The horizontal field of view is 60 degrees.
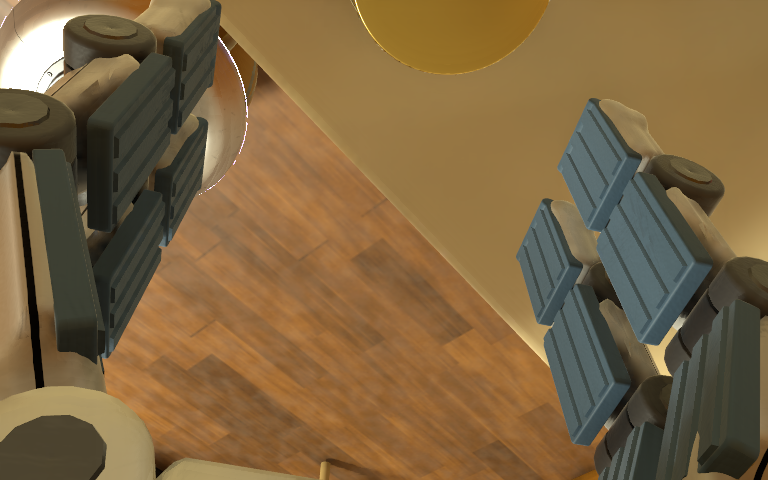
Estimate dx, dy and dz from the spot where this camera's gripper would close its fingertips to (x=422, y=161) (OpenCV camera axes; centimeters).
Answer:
(2.3, -3.2, 25.1)

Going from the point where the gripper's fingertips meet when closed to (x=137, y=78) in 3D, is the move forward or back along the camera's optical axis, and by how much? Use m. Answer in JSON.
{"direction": "back", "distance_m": 0.045}

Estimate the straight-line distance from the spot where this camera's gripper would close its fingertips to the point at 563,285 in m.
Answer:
0.047

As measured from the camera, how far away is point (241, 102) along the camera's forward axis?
97.5cm

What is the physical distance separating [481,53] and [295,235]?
1328mm

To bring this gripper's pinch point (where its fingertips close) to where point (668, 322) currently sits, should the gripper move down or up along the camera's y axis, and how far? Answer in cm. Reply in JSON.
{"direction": "down", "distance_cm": 2.9}

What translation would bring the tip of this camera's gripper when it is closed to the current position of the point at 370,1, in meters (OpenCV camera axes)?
(-0.005, -0.065, 0.074)

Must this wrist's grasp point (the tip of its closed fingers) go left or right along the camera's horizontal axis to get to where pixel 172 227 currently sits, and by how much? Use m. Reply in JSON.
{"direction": "left", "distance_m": 0.046}

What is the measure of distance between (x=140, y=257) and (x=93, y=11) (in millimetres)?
863

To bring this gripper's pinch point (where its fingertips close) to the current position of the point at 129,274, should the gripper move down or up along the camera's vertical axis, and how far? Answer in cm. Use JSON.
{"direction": "down", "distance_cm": 2.1}

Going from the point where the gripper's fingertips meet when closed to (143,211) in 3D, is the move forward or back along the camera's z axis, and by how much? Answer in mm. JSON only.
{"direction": "back", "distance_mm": 25}

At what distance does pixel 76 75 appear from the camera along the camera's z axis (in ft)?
0.334

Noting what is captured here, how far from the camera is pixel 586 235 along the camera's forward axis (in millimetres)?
157

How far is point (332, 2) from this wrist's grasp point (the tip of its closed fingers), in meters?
0.228

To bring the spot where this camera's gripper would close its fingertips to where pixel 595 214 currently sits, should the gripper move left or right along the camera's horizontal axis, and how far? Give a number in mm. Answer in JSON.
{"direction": "right", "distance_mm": 44}

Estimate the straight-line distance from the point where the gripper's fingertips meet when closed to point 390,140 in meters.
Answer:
0.247

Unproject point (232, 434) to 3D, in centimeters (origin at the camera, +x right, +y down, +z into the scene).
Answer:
(-44.5, 57.1, 194.5)

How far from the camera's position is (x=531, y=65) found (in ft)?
1.197

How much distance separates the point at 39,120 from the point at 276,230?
4.787ft

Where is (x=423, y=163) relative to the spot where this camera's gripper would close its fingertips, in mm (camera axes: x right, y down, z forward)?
(24, -31, 252)
